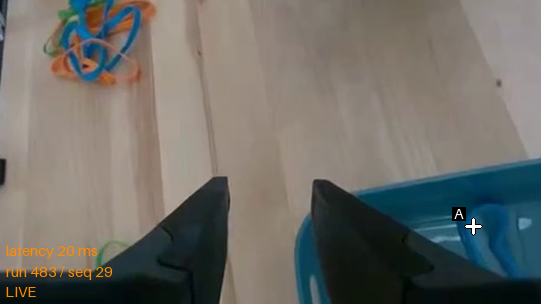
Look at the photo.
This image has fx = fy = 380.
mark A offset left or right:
right 11.9 centimeters
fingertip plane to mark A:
8.0 centimeters
